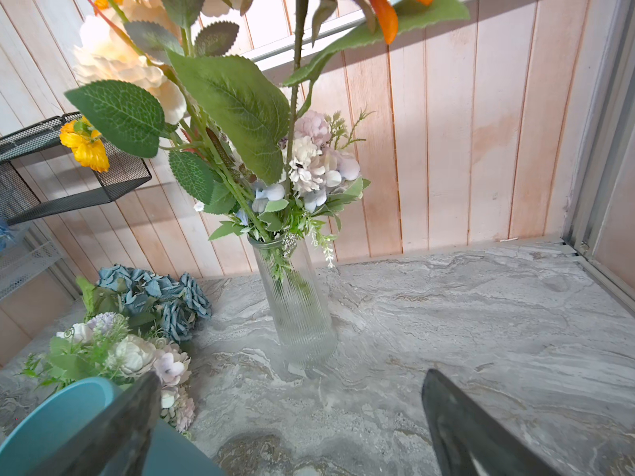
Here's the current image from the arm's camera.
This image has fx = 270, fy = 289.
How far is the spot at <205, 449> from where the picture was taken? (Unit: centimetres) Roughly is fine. about 32cm
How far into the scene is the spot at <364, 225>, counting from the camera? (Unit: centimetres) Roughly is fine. about 56cm
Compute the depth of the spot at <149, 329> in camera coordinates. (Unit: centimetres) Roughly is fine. about 40cm
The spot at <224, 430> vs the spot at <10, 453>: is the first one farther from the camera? yes
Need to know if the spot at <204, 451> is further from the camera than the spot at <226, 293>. no
